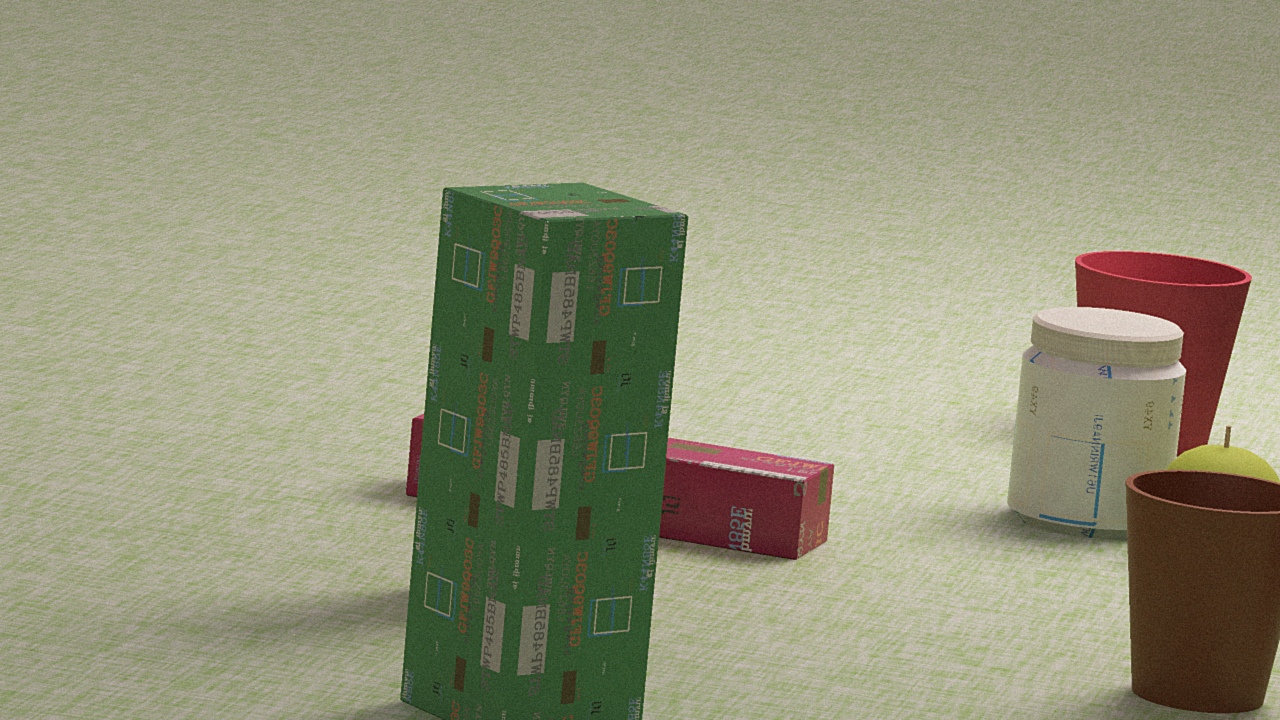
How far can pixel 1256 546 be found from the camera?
242.6cm

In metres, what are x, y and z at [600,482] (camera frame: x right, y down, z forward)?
(-0.016, 0.048, 2.296)

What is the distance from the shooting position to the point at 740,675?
8.004 feet

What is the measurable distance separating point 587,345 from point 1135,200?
60.40 inches

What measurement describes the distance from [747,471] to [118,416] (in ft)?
1.15

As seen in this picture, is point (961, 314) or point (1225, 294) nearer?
point (1225, 294)

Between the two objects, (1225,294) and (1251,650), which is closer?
(1251,650)

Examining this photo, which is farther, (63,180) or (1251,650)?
(63,180)

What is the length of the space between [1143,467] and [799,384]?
1.148ft

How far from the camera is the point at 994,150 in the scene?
3.93 meters

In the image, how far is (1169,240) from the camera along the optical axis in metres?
3.63

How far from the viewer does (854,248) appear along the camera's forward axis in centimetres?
349.5

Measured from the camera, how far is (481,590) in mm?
2299

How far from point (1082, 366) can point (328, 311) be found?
55.4 cm

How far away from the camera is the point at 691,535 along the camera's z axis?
105.30 inches

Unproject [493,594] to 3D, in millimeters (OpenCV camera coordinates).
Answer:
(-58, 93, 2292)

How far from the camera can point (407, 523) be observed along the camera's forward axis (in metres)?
2.66
